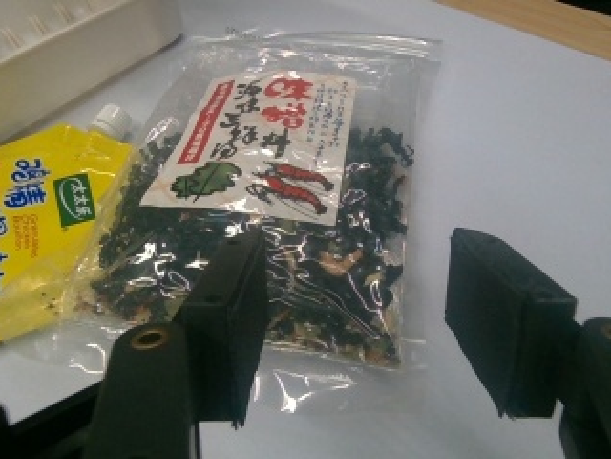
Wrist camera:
pixel (6, 35) depth value:
37 cm
pixel (560, 352) depth value:
7 cm
the bag near (270, 161) depth value:
22 cm
pixel (432, 268) depth value:
21 cm
pixel (293, 350) depth value:
18 cm
pixel (50, 299) depth value:
21 cm
pixel (520, 381) depth from viewpoint:
7 cm
distance from camera to pixel (293, 326):
18 cm
